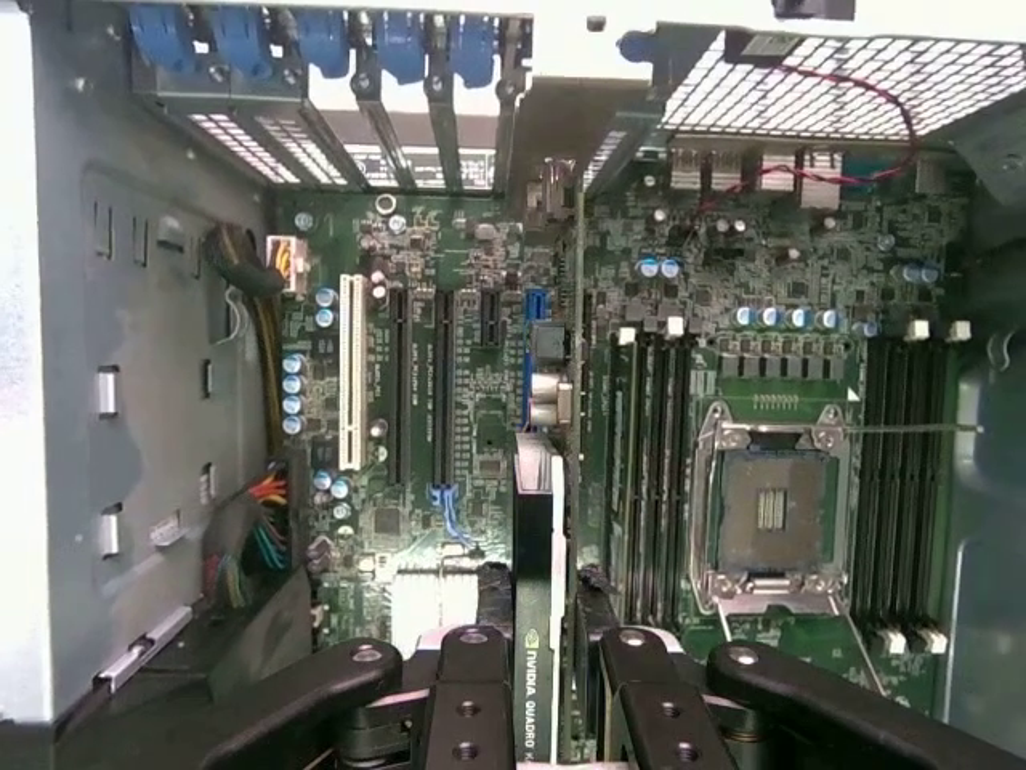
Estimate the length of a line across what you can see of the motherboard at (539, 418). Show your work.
Physical size ~ 31.5 cm
Opposite edges: (286, 398), (949, 451)
Size in pixels = sqrt((949 - 286)**2 + (451 - 398)**2) = 665 px
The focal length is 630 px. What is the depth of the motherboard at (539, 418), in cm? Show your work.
Depth = focal length * physical size / size in pixels = 630 * 31.5 / 665 = 29.8 cm
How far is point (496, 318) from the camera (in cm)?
28.4
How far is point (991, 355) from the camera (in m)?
0.285
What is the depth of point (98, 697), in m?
0.161
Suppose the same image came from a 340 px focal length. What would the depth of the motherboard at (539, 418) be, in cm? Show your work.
Depth = focal length * physical size / size in pixels = 340 * 31.5 / 665 = 16.1 cm
